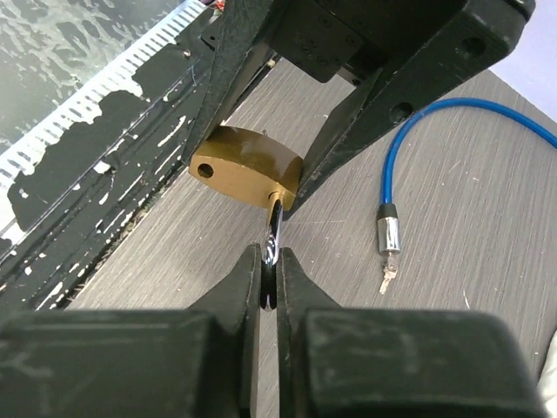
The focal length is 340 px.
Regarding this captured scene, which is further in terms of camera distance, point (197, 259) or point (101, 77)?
point (101, 77)

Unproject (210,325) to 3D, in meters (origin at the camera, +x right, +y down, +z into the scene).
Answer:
(-0.008, 0.014, 0.041)

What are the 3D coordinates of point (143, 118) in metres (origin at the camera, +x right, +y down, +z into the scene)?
(-0.142, -0.102, 0.371)

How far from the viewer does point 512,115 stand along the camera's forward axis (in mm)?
575

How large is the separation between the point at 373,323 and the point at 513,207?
1.951ft

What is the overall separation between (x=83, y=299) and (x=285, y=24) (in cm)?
28.4

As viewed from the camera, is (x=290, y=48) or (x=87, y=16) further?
(x=87, y=16)

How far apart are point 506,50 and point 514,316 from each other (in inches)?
18.19

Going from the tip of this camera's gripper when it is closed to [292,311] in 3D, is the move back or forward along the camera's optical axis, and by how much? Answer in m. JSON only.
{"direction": "back", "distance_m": 0.071}

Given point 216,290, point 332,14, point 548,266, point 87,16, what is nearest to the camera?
point 216,290

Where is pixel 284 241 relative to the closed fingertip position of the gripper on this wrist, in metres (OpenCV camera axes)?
(0.014, 0.014, 0.229)

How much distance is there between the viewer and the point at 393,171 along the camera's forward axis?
0.46 metres

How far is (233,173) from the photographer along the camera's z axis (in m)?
0.15

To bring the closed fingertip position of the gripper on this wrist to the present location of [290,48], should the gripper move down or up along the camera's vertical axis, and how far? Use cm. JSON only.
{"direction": "up", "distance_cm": 8.7}

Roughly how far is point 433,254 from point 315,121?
0.23 m

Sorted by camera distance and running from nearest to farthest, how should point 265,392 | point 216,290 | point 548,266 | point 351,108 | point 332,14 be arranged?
point 216,290
point 332,14
point 351,108
point 265,392
point 548,266

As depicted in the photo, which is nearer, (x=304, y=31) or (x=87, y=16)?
(x=304, y=31)

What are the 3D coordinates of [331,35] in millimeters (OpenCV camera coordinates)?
(22, -68, 130)

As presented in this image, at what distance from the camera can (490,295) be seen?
0.44 meters

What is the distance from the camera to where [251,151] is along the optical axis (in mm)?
155

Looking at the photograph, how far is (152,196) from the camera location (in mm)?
350

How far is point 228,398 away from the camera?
0.06m

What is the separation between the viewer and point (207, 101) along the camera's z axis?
14.9cm

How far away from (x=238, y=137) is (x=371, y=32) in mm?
70

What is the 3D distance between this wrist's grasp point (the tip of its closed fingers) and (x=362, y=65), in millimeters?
88

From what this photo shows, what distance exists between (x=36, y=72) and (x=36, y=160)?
100 mm

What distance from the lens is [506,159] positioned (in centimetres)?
54.1
